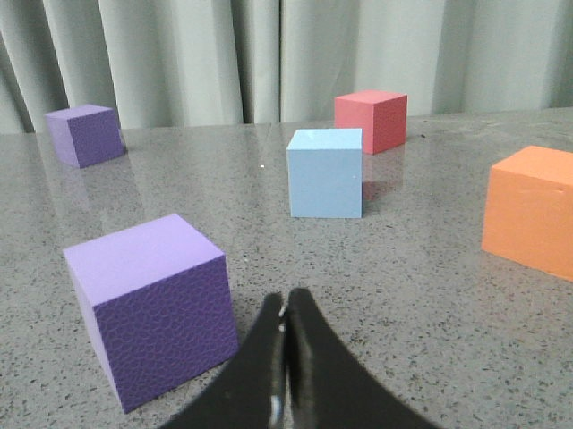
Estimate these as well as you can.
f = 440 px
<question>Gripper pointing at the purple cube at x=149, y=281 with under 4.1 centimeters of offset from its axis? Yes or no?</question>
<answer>no</answer>
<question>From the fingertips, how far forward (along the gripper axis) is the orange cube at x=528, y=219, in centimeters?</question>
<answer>16.0 centimeters</answer>
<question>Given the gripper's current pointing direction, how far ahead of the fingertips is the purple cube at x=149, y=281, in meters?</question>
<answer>0.069 meters</answer>
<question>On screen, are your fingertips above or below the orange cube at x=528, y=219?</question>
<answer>below</answer>
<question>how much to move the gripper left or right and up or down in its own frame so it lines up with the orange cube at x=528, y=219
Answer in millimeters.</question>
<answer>right by 149 millimeters, down by 36 millimeters</answer>
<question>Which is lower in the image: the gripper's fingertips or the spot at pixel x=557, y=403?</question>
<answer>the spot at pixel x=557, y=403</answer>
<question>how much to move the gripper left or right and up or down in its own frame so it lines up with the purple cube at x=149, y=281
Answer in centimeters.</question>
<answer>left by 6.2 centimeters, down by 2.8 centimeters</answer>
